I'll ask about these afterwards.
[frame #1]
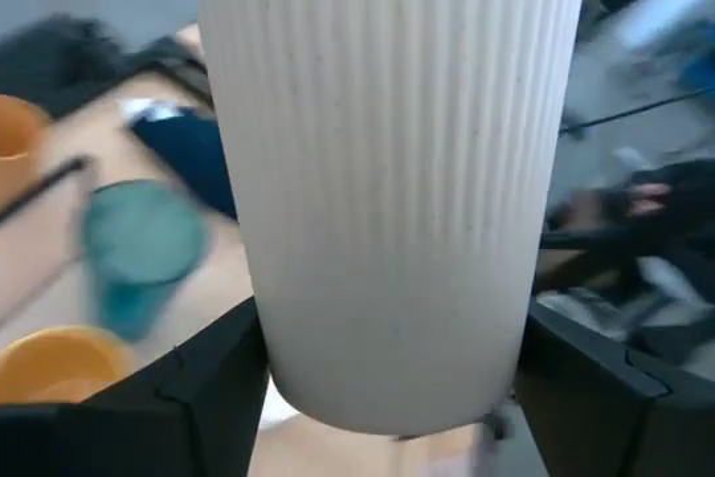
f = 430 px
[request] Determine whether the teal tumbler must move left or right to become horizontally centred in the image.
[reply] right
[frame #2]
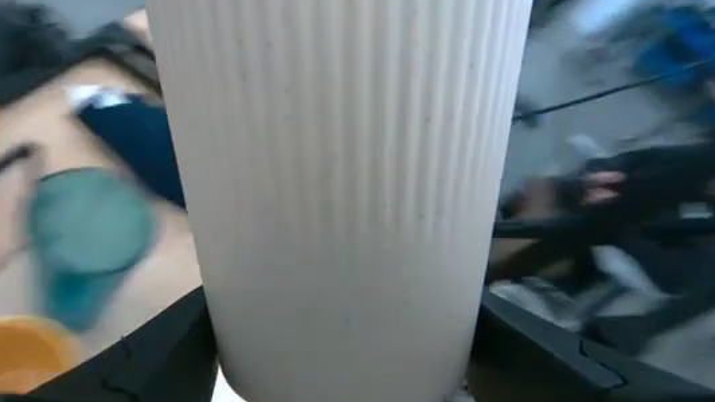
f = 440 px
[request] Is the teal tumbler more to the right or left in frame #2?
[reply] left
